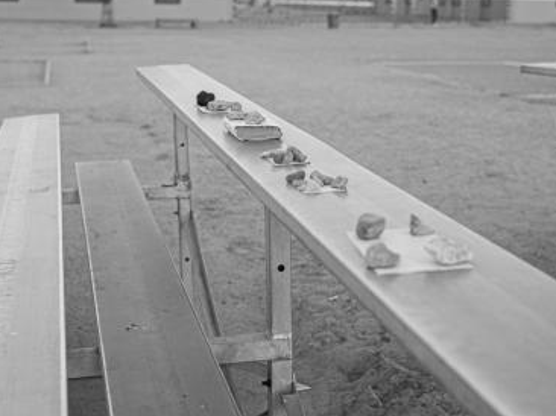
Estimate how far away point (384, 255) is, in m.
1.643
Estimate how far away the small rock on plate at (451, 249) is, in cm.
167.7
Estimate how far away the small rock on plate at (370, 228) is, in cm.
179.7
